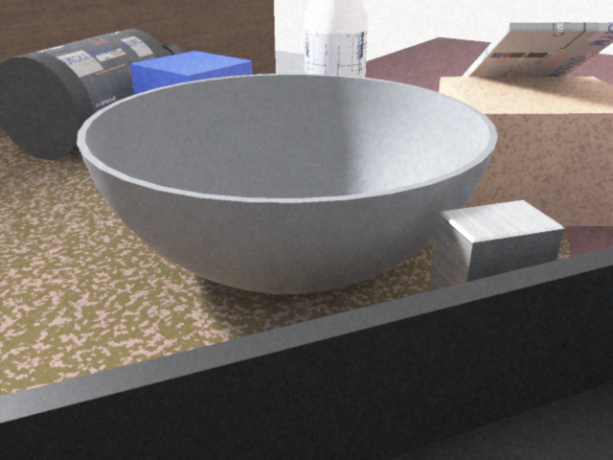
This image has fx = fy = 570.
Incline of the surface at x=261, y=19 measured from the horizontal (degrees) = 90
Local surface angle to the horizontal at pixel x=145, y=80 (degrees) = 90
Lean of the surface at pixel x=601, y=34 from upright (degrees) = 57
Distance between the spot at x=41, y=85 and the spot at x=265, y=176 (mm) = 161
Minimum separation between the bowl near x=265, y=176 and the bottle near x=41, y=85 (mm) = 91
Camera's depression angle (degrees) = 28
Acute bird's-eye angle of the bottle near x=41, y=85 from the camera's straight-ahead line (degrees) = 19
